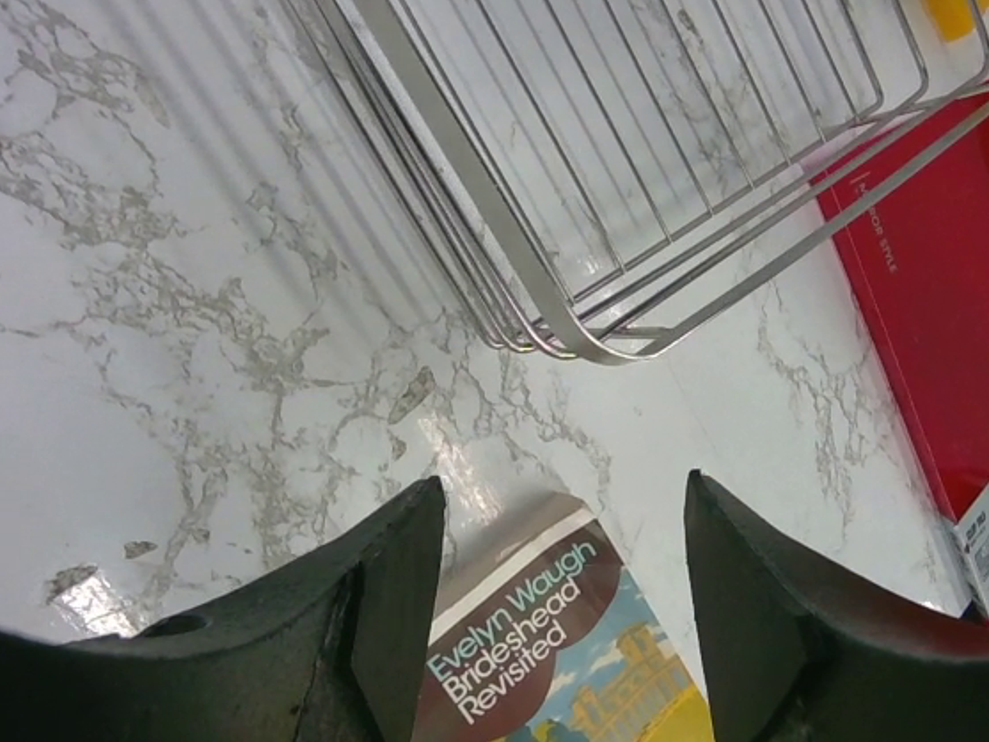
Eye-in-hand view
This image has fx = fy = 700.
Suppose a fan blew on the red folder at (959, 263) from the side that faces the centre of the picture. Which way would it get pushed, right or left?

right

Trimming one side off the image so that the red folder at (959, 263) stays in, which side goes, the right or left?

left

